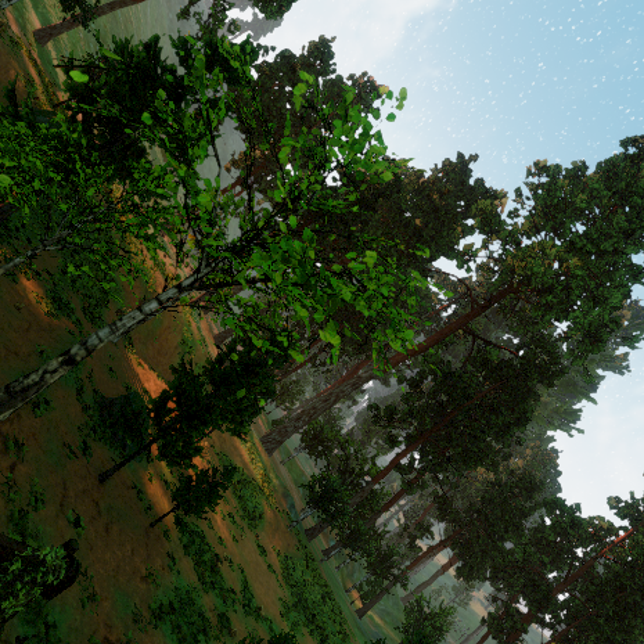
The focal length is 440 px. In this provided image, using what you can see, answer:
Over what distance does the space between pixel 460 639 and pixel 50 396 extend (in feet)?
305

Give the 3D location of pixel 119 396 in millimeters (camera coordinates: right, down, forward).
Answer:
(-9047, 3280, 19653)

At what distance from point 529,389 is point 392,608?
37.0 metres

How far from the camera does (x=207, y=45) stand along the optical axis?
1943cm

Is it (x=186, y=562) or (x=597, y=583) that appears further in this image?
(x=597, y=583)

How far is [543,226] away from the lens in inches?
1720

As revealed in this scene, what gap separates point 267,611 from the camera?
915 inches

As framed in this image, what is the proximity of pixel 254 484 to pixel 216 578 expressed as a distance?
13.7 m

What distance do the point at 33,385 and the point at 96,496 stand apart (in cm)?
515

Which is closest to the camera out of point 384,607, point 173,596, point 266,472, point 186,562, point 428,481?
point 173,596

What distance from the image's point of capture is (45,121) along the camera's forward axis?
73.2ft

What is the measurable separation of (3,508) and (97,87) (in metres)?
15.9

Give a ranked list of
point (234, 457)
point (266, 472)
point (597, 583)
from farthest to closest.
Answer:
1. point (597, 583)
2. point (266, 472)
3. point (234, 457)

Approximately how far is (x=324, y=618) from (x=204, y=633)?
698 inches

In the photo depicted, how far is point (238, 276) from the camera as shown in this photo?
8960mm

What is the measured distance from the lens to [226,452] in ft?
110

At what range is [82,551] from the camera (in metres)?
12.8

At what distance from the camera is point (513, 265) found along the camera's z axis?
4018cm

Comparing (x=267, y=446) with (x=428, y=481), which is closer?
(x=267, y=446)

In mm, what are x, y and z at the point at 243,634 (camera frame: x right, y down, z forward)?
(-3322, 12907, 19171)

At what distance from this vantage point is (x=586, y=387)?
80056 millimetres

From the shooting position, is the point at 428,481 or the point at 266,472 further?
the point at 428,481

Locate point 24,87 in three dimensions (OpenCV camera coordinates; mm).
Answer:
(-15941, -12548, 22253)
